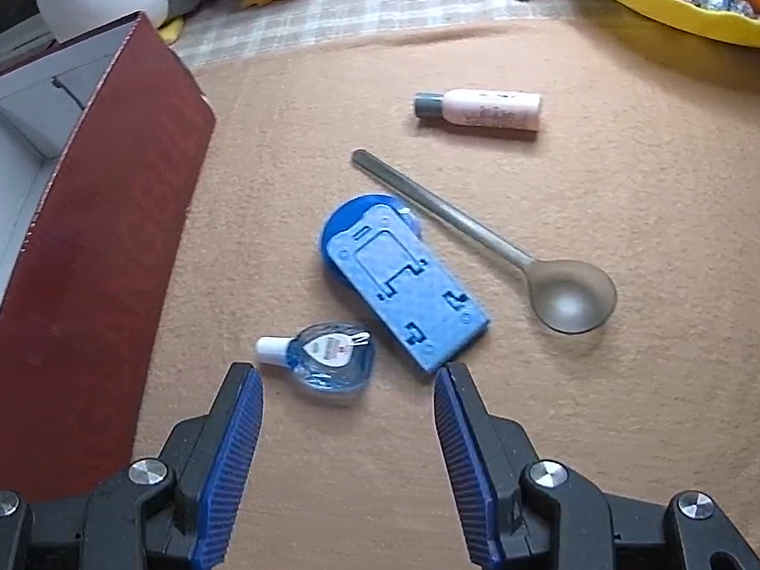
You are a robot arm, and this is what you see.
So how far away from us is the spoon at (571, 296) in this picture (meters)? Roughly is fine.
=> 0.20 meters
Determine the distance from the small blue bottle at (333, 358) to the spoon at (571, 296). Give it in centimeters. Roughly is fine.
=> 11 centimeters
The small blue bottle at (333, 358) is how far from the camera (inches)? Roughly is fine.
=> 9 inches
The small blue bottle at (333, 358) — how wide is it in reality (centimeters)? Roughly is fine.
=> 3 centimeters
